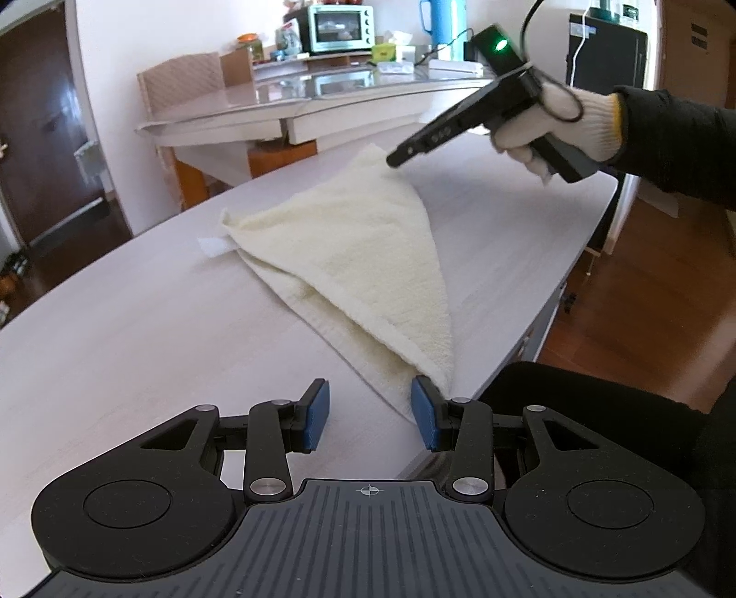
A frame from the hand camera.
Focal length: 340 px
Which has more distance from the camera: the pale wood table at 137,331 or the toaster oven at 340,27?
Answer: The toaster oven
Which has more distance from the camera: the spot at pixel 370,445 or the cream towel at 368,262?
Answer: The cream towel at 368,262
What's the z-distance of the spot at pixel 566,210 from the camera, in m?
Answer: Roughly 0.318 m
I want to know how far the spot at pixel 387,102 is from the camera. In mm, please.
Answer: Roughly 513 mm
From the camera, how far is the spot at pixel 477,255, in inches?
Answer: Roughly 10.2 in
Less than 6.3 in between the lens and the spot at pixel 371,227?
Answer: Nope
